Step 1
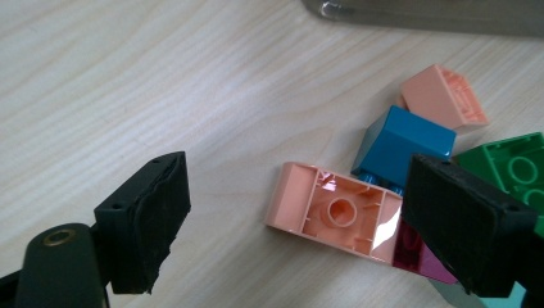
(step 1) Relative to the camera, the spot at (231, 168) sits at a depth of 15 cm.
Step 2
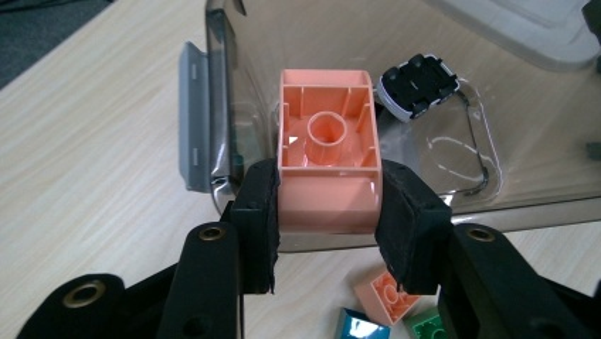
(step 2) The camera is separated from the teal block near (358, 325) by 21 cm.
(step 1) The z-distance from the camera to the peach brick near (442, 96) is 13 cm.
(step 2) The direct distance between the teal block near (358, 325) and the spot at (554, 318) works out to 18 cm.
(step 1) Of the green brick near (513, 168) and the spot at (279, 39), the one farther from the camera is the spot at (279, 39).
